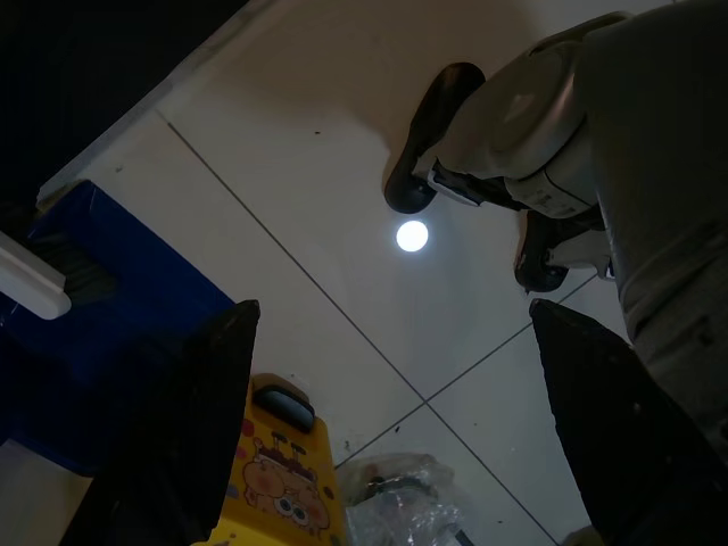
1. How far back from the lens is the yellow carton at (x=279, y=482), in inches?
Around 21.4 in.
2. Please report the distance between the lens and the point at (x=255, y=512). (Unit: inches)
Around 19.0 in.
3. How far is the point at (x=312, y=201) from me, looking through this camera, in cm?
Around 58.3 cm.
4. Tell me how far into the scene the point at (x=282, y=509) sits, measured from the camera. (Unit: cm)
Around 51.9 cm.
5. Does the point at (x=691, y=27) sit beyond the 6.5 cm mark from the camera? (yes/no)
Yes.
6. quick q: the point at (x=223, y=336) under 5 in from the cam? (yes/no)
Yes.
